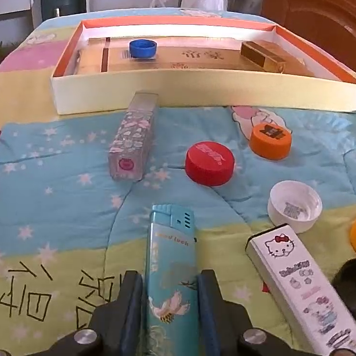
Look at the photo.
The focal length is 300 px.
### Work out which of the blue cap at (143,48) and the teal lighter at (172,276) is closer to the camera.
Should be the teal lighter.

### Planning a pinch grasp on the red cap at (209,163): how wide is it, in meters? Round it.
Around 0.03 meters, I'd say.

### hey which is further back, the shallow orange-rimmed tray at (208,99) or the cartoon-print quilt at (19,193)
The shallow orange-rimmed tray, by depth.

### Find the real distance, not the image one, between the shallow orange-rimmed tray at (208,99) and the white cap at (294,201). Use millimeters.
About 123 millimeters, straight-line.

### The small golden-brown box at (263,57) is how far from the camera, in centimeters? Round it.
Its depth is about 30 centimeters.

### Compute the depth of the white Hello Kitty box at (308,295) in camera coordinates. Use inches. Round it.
It's about 5 inches away.

